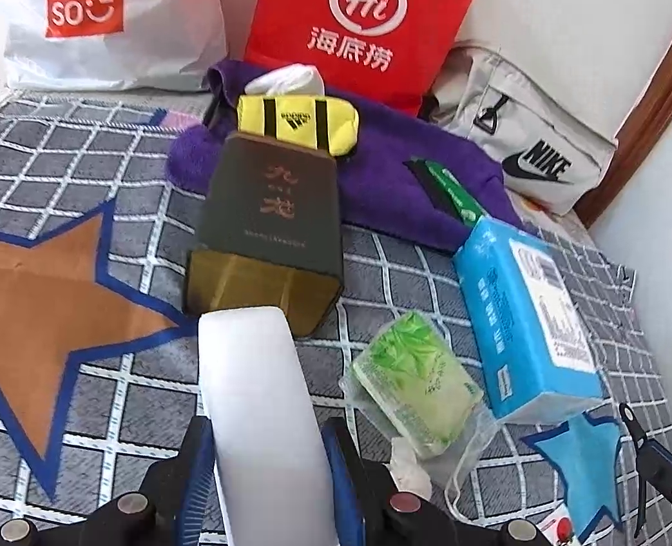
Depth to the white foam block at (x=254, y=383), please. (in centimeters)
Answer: 10.9 centimetres
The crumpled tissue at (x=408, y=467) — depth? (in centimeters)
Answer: 19.0 centimetres
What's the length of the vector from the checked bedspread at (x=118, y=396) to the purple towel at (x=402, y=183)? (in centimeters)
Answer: 33.0 centimetres
